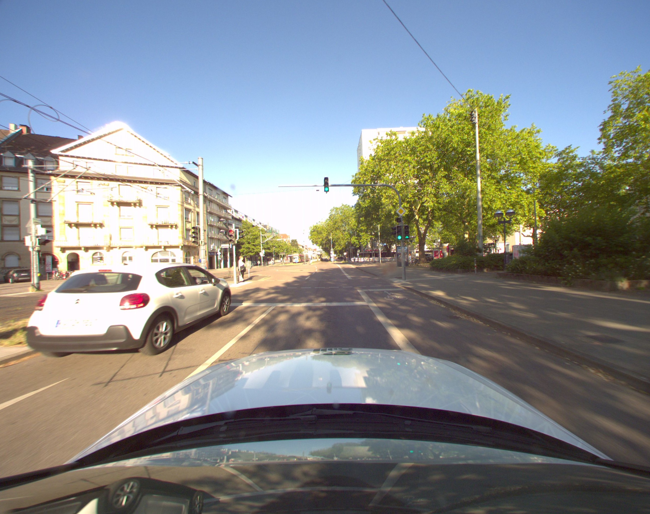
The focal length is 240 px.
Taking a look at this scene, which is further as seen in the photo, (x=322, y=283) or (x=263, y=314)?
(x=322, y=283)

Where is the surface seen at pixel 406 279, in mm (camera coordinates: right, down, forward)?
(4577, 1407, 14492)

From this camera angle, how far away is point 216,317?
251 inches

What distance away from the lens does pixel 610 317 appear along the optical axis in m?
4.86

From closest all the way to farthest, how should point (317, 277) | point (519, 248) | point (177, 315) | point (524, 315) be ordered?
point (177, 315) → point (524, 315) → point (519, 248) → point (317, 277)

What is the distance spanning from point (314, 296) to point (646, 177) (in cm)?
4206

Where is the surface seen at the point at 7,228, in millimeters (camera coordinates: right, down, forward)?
(-45512, -3830, 34349)

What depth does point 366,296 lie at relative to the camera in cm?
923

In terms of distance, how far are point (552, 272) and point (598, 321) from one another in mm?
5662

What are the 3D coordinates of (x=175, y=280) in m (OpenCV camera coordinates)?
(-3.22, 0.51, 5.07)

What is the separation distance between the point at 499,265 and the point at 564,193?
37.2m

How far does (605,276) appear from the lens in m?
7.53

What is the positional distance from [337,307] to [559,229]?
29.5 feet

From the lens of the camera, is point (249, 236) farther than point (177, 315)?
Yes

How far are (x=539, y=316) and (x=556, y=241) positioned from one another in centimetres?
525

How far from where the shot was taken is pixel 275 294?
33.5 ft

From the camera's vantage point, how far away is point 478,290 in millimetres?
8835

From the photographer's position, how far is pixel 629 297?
6419 millimetres

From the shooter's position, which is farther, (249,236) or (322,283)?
(249,236)

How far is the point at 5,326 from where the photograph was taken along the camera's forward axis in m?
5.59

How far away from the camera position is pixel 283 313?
692 cm

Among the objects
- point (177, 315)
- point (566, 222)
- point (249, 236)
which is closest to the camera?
point (177, 315)

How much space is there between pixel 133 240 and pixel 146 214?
460 cm
